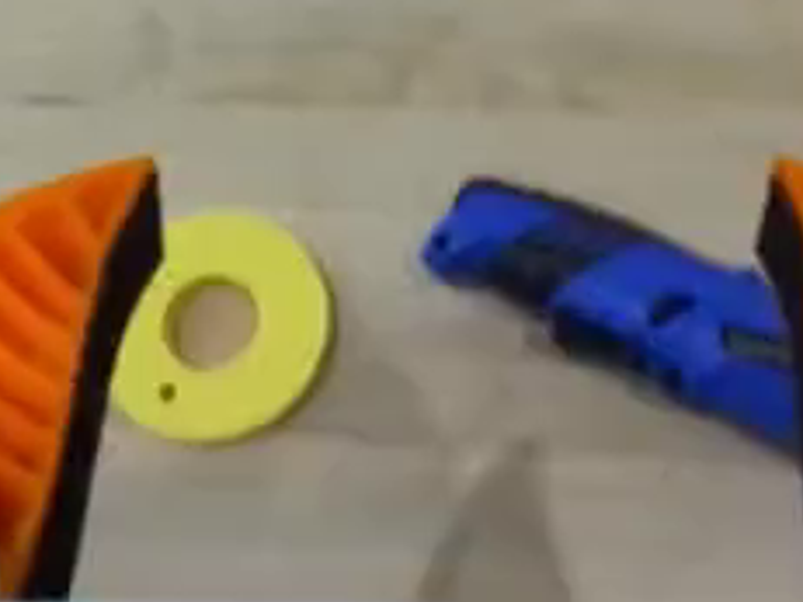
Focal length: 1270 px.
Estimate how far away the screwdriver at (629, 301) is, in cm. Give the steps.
Real span ~ 5.2 cm
Edge pixels: (600, 363), (661, 234)
Span in pixels = sqrt((661 - 600)**2 + (363 - 234)**2) = 143 px
Depth = focal length * real span / span in pixels = 1270 * 5.2 / 143 = 46.2 cm
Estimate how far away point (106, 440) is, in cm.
48.2
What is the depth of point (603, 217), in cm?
47.2
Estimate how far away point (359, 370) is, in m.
0.48
